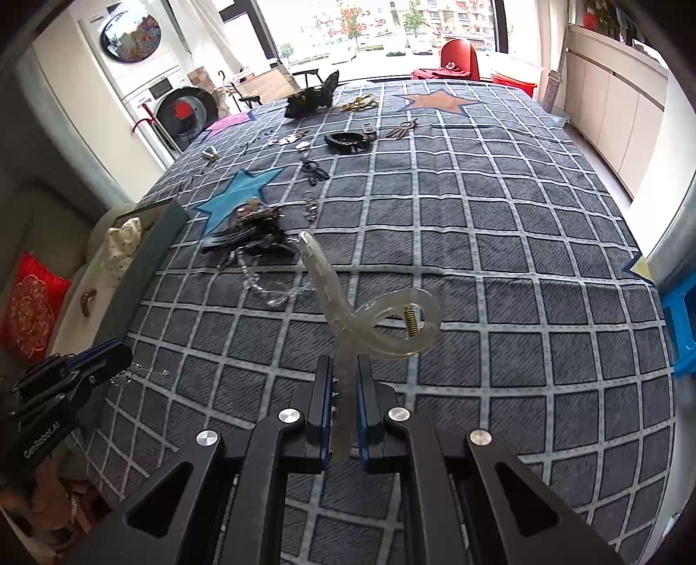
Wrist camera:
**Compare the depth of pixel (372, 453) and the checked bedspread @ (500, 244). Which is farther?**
It would be the checked bedspread @ (500, 244).

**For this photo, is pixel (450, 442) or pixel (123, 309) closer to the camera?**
Pixel (450, 442) is in front.

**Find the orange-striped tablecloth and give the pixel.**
I can't tell, because I don't see any orange-striped tablecloth.

